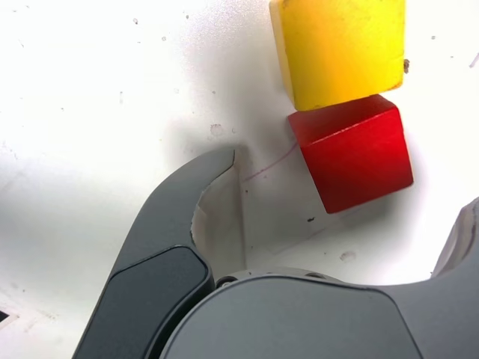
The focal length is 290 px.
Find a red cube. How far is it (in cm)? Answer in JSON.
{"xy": [352, 153], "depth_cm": 12.1}
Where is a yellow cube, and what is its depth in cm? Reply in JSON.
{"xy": [340, 48], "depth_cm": 10.0}
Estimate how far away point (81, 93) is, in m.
0.15
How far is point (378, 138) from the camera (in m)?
0.12
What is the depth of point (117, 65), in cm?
14.3
